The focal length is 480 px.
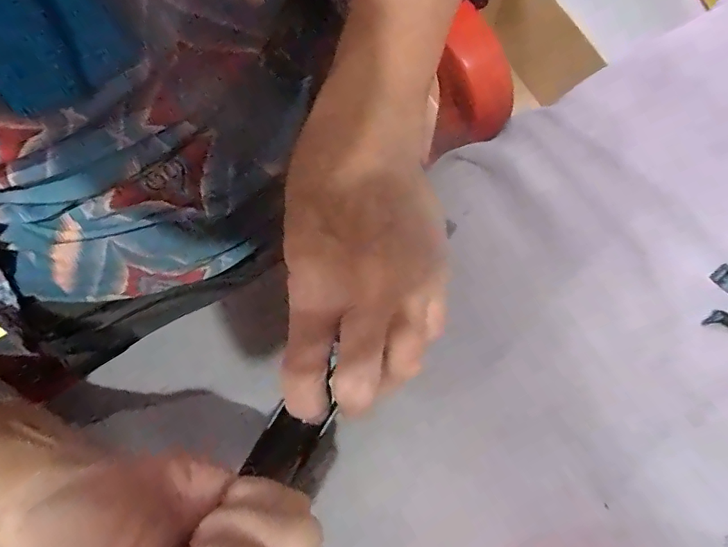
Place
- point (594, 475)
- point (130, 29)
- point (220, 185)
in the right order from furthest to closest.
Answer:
1. point (220, 185)
2. point (594, 475)
3. point (130, 29)

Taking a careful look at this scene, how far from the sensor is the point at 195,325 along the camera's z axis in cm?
25.9

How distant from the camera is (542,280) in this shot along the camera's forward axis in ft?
0.843

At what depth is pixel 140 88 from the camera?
0.685 feet

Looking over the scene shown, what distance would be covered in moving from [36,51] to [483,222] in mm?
214

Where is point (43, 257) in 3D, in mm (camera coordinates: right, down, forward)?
(-188, -10, 286)

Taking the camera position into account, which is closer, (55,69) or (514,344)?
(55,69)

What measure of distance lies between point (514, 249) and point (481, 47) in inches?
5.59

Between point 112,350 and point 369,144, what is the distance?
24.6cm

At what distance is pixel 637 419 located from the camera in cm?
24.4

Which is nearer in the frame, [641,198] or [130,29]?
[130,29]

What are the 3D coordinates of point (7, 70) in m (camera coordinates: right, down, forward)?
(-0.131, -0.075, 0.176)

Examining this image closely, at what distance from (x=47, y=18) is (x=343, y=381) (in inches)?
6.68

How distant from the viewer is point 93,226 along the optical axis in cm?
26.6

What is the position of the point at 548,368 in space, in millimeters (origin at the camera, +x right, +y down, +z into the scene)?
(96, 49, 251)

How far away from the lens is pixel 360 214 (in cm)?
19.6

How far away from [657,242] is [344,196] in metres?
0.178

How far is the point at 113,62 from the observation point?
0.628ft

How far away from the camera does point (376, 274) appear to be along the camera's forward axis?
0.189 metres

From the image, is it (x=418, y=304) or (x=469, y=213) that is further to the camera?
(x=469, y=213)

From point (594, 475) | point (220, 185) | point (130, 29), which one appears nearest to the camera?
point (130, 29)

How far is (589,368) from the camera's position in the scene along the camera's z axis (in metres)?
0.251

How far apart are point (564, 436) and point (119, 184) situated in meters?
0.264
